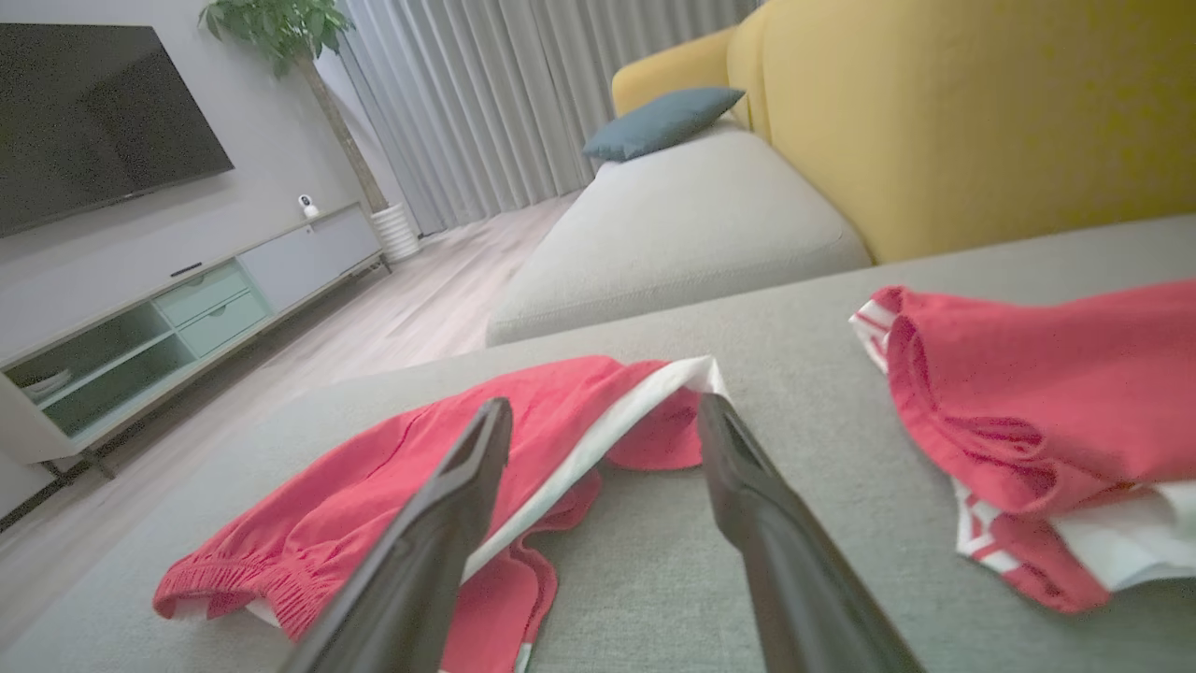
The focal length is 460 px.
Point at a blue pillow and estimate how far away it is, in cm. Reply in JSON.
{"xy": [658, 124], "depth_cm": 153.7}
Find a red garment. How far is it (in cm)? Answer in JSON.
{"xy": [247, 554], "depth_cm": 25.1}
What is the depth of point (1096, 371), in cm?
18.4
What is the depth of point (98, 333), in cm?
166.0
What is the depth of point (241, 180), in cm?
257.7
